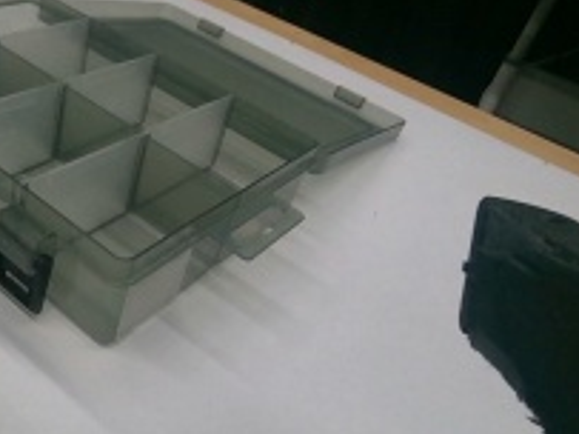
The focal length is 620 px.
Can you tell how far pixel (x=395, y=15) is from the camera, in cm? That's 202.2 cm.
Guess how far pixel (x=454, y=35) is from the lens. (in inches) 77.5 in from the camera.
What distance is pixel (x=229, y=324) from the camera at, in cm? Maybe 23.6 cm.
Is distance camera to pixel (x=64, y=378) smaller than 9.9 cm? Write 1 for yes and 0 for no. 0
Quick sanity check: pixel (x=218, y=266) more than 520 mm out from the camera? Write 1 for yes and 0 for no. 0
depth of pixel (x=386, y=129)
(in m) About 0.401 m from the camera.
